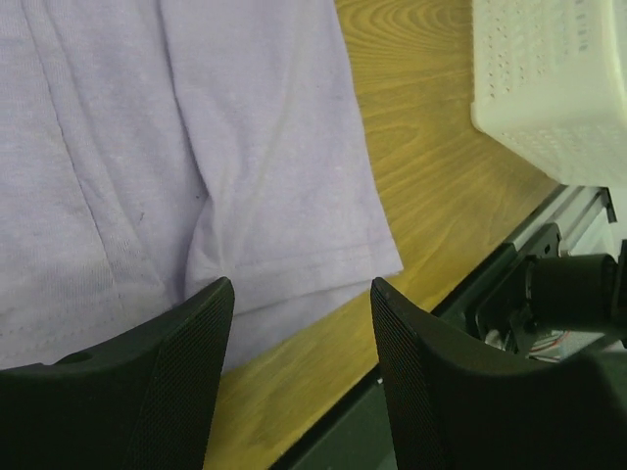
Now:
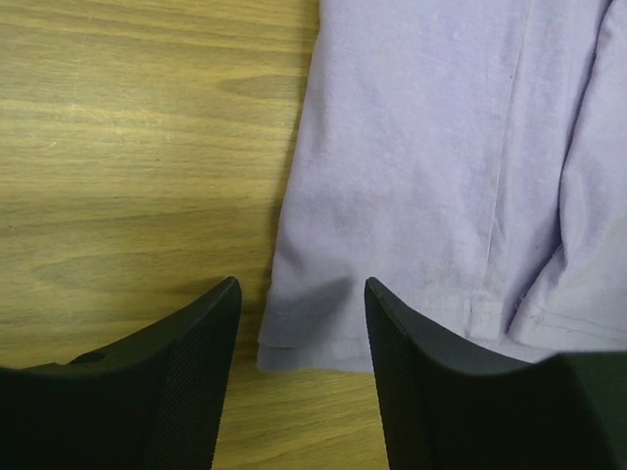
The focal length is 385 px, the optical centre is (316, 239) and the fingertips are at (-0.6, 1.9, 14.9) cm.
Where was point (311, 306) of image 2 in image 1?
out of view
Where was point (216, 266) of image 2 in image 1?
out of view
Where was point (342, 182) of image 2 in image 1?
out of view
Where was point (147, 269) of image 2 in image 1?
out of view
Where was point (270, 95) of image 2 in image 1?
out of view
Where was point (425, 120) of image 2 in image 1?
out of view
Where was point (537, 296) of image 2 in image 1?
[196, 255]
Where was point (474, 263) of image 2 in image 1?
[80, 254]
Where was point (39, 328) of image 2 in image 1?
out of view
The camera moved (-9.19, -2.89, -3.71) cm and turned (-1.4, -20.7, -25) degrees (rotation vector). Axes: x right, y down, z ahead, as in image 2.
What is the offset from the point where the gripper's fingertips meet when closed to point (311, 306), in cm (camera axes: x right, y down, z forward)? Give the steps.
In image 1: out of view, so can't triangulate
Depth ≈ 15.7 cm
Right of the camera = (x - centre x) × depth / focal length = (311 - 316) × 15.7 / 385 = -0.2 cm
Down from the camera = (y - centre y) × depth / focal length = (306 - 239) × 15.7 / 385 = 2.7 cm
Offset = (right, down, depth) - fingertips = (-0.2, 2.7, 15.7) - (-0.6, 1.9, 14.9) = (0.4, 0.8, 0.8) cm
Would closing now pinch that exact spot? maybe
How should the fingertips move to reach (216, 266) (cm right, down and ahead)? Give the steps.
In image 1: out of view, so can't triangulate
Depth ≈ 14.8 cm
Right of the camera = (x - centre x) × depth / focal length = (216 - 316) × 14.8 / 385 = -3.8 cm
Down from the camera = (y - centre y) × depth / focal length = (266 - 239) × 14.8 / 385 = 1.0 cm
Offset = (right, down, depth) - fingertips = (-3.8, 1.0, 14.8) - (-0.6, 1.9, 14.9) = (-3.2, -0.9, -0.1) cm
Would closing now pinch that exact spot? maybe
